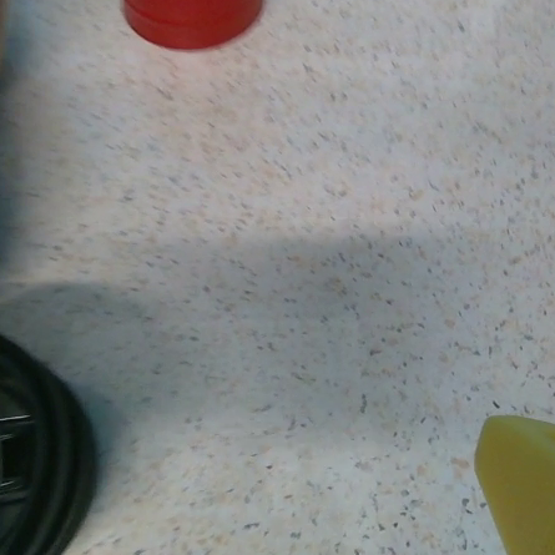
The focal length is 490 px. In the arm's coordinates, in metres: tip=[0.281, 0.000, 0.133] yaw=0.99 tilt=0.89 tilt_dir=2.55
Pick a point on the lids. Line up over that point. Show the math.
Lids: at (44, 424)
Spot straight below the gripper: (231, 466)
Error right in the image ≈ -0.058 m
Error up in the image ≈ 0.011 m
Image right, in the arm's axes = (cos(yaw), sin(yaw)) = (cos(0.99), sin(0.99)) = (0.549, 0.836)
Image up, in the arm's axes = (-sin(yaw), cos(yaw)) = (-0.836, 0.549)
Move = error right × image right + error up × image up = -0.058 × (0.549, 0.836) + 0.011 × (-0.836, 0.549) = (-0.041, -0.042) m
New position = tip + move = (0.281, 0.000) + (-0.041, -0.042) = (0.240, -0.042) m
Distance to move = √((-0.041)² + (-0.042)²) = 0.059 m
Lined up before moving (within 0.02 m)? 0.059 ≥ 0.02, so no
